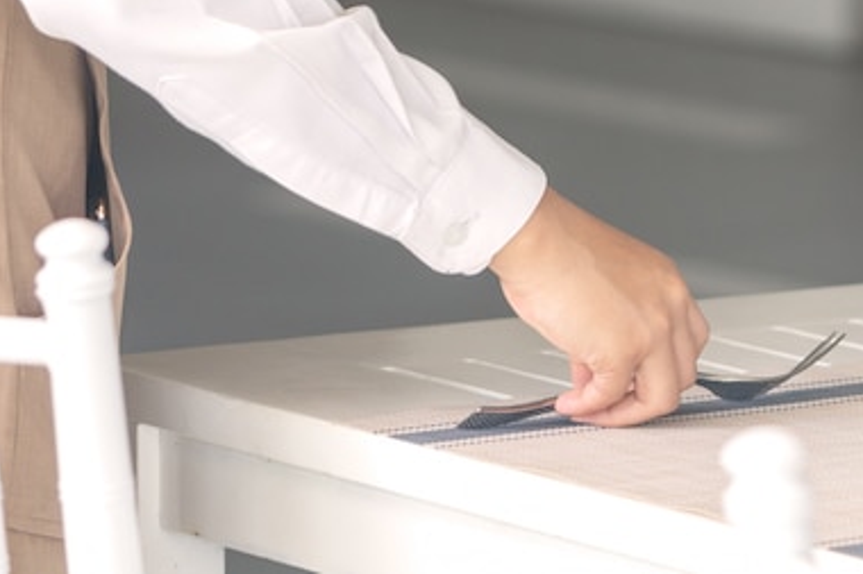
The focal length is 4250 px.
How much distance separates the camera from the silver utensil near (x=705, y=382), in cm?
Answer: The camera is 227.6 cm from the silver utensil near (x=705, y=382).
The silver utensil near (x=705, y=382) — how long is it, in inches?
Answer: About 8.1 in, I think.
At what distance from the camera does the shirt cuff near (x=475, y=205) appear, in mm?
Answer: Somewhere near 2151 mm.
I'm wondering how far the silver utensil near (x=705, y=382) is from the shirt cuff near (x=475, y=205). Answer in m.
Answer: I'd say 0.203 m.
